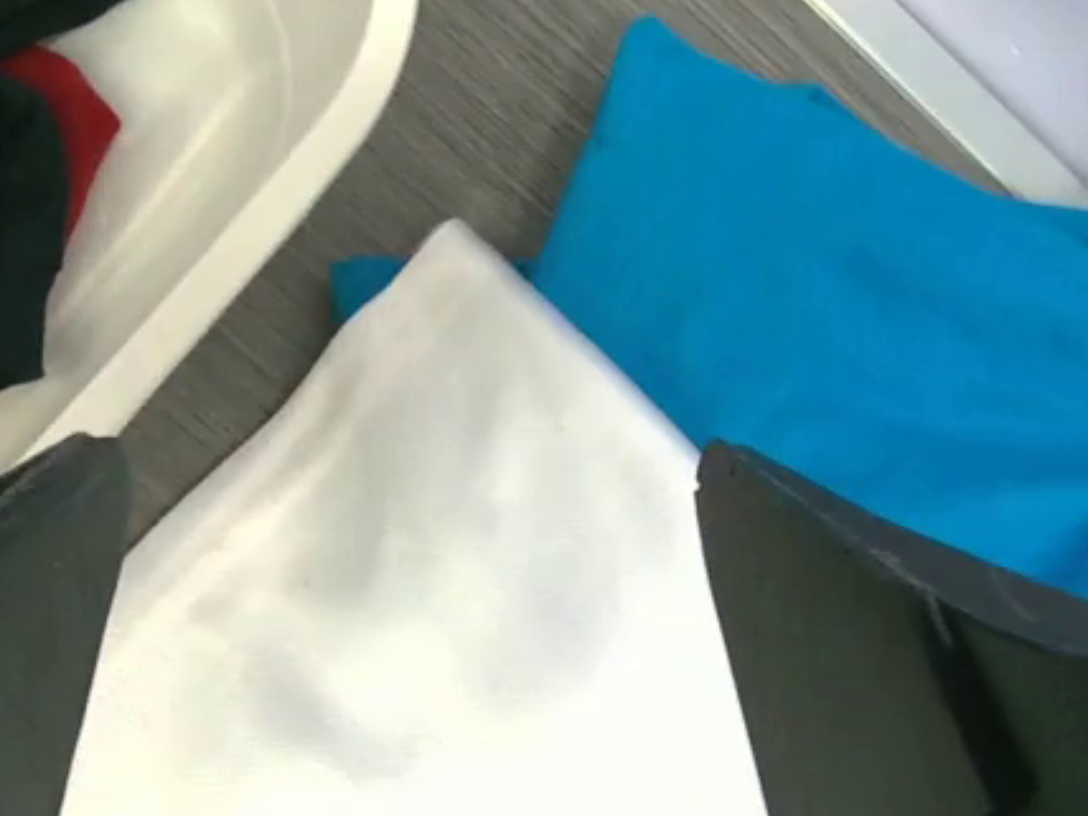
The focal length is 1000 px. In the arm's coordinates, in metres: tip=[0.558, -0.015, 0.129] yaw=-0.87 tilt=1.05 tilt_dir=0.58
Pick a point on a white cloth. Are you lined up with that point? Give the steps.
White cloth: at (413, 710)
Going straight down, the gripper lands at: (328, 487)
Gap right in the picture ≈ 0.020 m
Gap up in the picture ≈ -0.052 m
Picture right, in the arm's axes = (cos(yaw), sin(yaw)) = (cos(-0.87), sin(-0.87)) = (0.645, -0.764)
Picture up, in the arm's axes = (-sin(yaw), cos(yaw)) = (0.764, 0.645)
Move = gap right * picture right + gap up * picture up = 0.020 * (0.645, -0.764) + (-0.052) * (0.764, 0.645) = (-0.027, -0.049) m
Target = tip + move = (0.558, -0.015) + (-0.027, -0.049) = (0.531, -0.064) m
Length of the move = sqrt((-0.027)^2 + (-0.049)^2) = 0.056 m
Lined up (within 0.02 m)? 0.056 >= 0.02, so no
